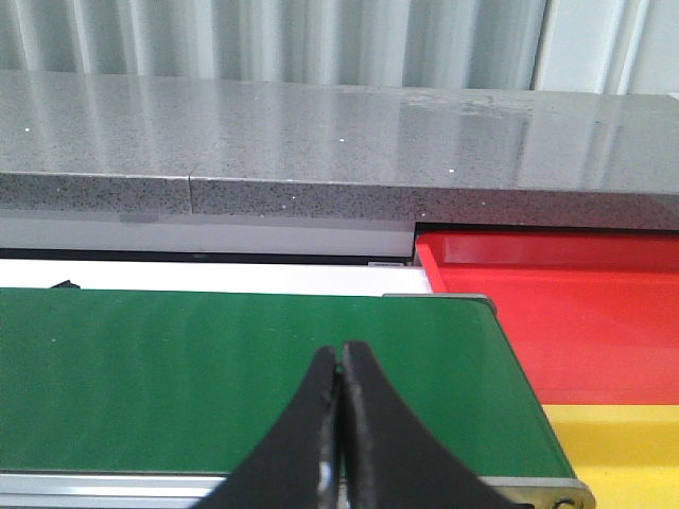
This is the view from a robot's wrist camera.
Distance from the fingertips to the yellow tray at (621,448): 27.5cm.
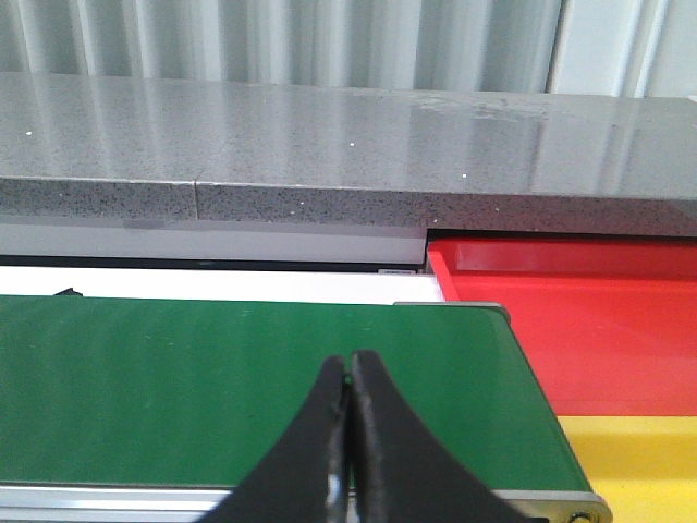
Distance from the fingertips to the red tray at (603,311): 43.9cm.
